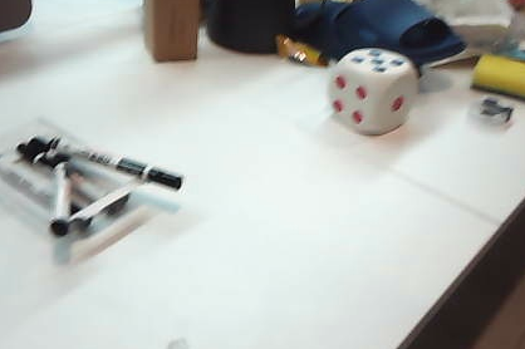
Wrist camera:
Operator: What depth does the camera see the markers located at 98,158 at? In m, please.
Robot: About 0.556 m.
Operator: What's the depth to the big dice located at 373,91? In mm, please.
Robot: Roughly 670 mm from the viewpoint.
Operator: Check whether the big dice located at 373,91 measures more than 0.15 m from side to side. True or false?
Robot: False
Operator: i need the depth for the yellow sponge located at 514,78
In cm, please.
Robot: Around 80.2 cm.
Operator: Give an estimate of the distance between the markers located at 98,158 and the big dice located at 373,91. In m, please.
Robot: About 0.324 m, straight-line.
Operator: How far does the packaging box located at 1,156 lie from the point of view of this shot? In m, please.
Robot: 0.613 m, roughly.
